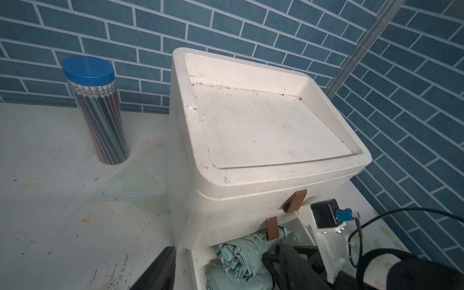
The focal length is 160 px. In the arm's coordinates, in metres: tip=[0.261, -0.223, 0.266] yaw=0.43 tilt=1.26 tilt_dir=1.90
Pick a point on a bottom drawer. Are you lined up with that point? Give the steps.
Bottom drawer: at (202, 257)
Spot straight below the gripper: below the image
Gap right in the image: about 0.032 m
Gap up in the image: about 0.057 m
Image right, in the arm's axes = (cos(yaw), sin(yaw)) = (cos(0.43), sin(0.43)) = (0.909, 0.417)
Image up, in the arm's axes = (-sin(yaw), cos(yaw)) = (-0.417, 0.909)
Move = gap right * image right + gap up * image up = 0.032 * (0.909, 0.417) + 0.057 * (-0.417, 0.909) = (0.005, 0.065) m
New position = tip + move = (0.261, -0.223) + (0.005, 0.065) = (0.266, -0.158) m
Length of the move = sqrt(0.005^2 + 0.065^2) = 0.065 m
Lined up (within 0.02 m)? 0.065 >= 0.02, so no
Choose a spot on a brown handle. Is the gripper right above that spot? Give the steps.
Brown handle: at (293, 202)
Spot straight below the gripper: below the image
Gap right in the image: about 0.110 m
Gap up in the image: about 0.076 m
Image right, in the arm's axes = (cos(yaw), sin(yaw)) = (cos(0.43), sin(0.43)) = (0.909, 0.417)
Image up, in the arm's axes = (-sin(yaw), cos(yaw)) = (-0.417, 0.909)
Move = gap right * image right + gap up * image up = 0.110 * (0.909, 0.417) + 0.076 * (-0.417, 0.909) = (0.068, 0.115) m
New position = tip + move = (0.261, -0.223) + (0.068, 0.115) = (0.329, -0.108) m
Length of the move = sqrt(0.068^2 + 0.115^2) = 0.134 m
Lined up (within 0.02 m)? 0.134 >= 0.02, so no
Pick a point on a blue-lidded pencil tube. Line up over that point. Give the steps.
Blue-lidded pencil tube: at (89, 73)
Spot straight below the gripper: below the image
Gap right in the image: about -0.208 m
Gap up in the image: about 0.239 m
Image right, in the arm's axes = (cos(yaw), sin(yaw)) = (cos(0.43), sin(0.43)) = (0.909, 0.417)
Image up, in the arm's axes = (-sin(yaw), cos(yaw)) = (-0.417, 0.909)
Move = gap right * image right + gap up * image up = -0.208 * (0.909, 0.417) + 0.239 * (-0.417, 0.909) = (-0.289, 0.131) m
New position = tip + move = (0.261, -0.223) + (-0.289, 0.131) = (-0.028, -0.092) m
Length of the move = sqrt((-0.289)^2 + 0.131^2) = 0.317 m
Lined up already (within 0.02 m)? 0.317 >= 0.02, so no
